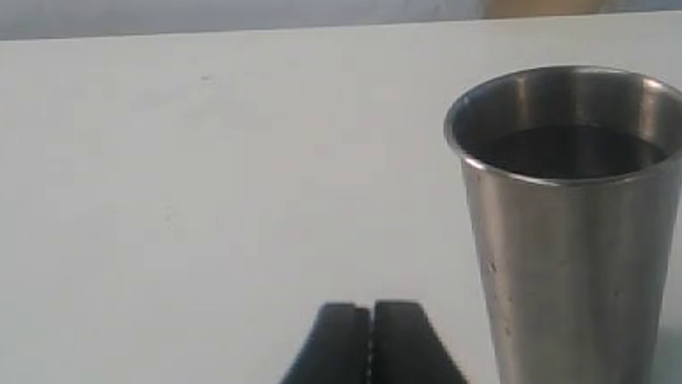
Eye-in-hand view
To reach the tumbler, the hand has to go right.
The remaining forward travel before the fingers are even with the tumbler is 0.158 m.
